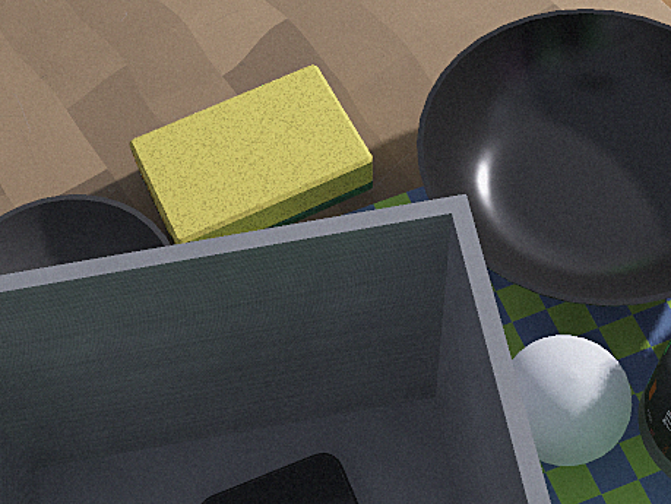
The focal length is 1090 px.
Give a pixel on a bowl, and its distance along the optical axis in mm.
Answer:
(600,154), 567 mm

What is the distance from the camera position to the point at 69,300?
1.207 ft

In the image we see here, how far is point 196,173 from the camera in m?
0.547

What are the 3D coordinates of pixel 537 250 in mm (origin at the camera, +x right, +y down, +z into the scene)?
(100, -1, 540)

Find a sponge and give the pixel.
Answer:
[255, 161]

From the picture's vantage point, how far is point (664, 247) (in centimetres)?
53.4

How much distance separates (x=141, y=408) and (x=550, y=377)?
173mm

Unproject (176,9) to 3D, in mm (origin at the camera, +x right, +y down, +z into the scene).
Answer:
(-94, -142, 637)

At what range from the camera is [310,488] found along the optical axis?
48.1 centimetres

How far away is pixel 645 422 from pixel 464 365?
134 mm

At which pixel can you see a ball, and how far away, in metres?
[572,399], 0.449 metres

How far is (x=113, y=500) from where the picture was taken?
1.610 feet

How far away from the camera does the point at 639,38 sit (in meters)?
0.565

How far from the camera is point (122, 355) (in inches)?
16.22

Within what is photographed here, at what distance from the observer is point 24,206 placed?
543mm

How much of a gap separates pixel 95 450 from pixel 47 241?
0.386ft

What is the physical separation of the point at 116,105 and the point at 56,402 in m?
0.219
